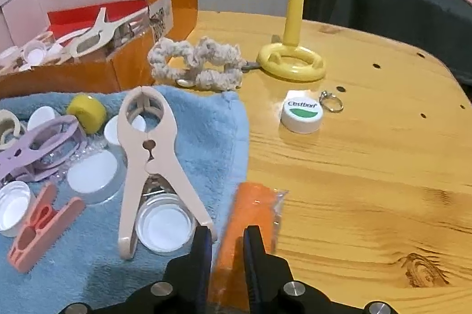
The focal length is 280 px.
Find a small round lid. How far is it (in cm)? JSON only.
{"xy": [165, 225], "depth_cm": 13.9}
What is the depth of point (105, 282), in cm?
12.8
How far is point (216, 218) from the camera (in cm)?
15.1
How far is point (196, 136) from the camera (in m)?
0.189
